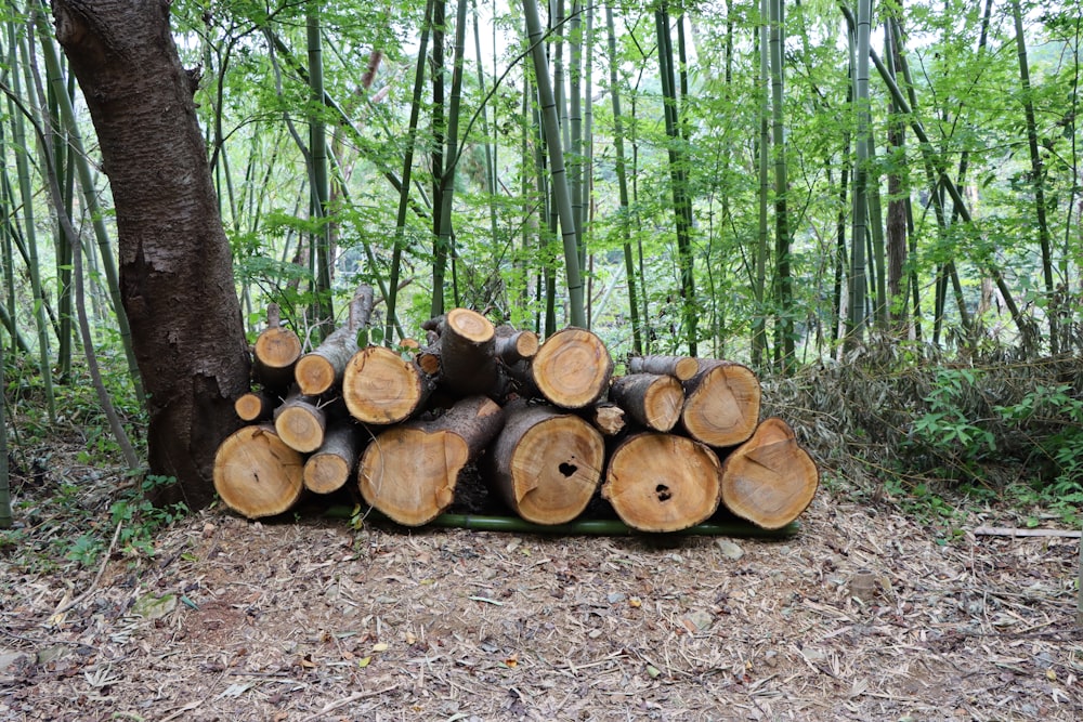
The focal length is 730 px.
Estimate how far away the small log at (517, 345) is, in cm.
263.7
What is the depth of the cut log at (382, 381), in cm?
252.7
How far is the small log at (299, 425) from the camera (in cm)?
247.9
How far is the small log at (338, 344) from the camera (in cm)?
255.9
